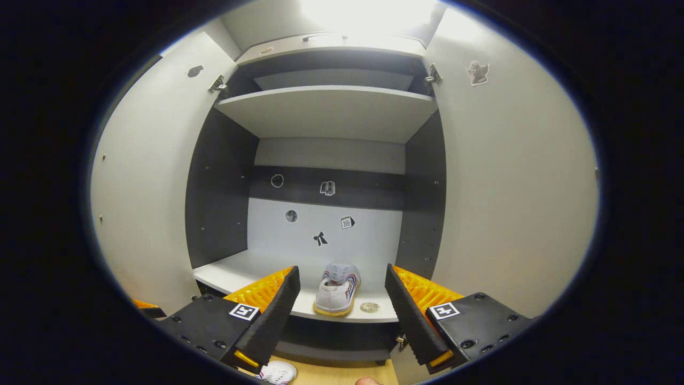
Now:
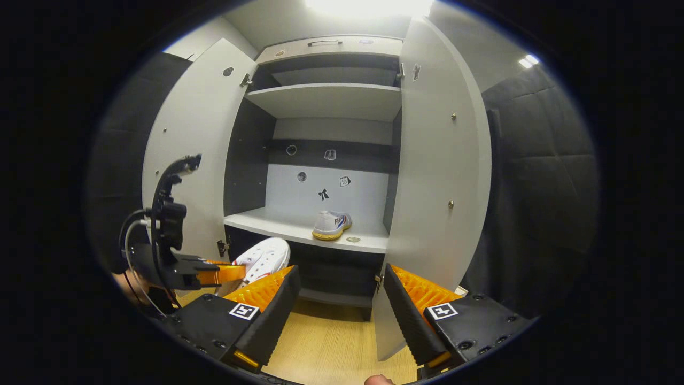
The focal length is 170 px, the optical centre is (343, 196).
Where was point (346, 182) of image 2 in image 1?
[348, 223]
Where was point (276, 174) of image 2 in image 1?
[259, 212]
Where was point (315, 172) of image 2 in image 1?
[309, 210]
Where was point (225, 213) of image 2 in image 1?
[193, 263]
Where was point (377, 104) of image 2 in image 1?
[394, 120]
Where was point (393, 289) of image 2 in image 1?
on the gripper
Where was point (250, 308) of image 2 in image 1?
on the gripper
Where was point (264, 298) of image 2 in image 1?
on the gripper
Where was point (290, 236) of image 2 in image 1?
hidden
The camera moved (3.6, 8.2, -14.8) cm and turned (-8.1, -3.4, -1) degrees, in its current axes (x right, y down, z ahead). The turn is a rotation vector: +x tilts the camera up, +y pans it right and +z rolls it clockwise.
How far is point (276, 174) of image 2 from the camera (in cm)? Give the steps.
In image 1: (259, 212)
Lens distortion: too large to triangulate
Estimated depth: about 66.4 cm
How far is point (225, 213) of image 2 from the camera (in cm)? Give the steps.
In image 1: (193, 263)
Lens distortion: too large to triangulate
Estimated depth: about 44.3 cm
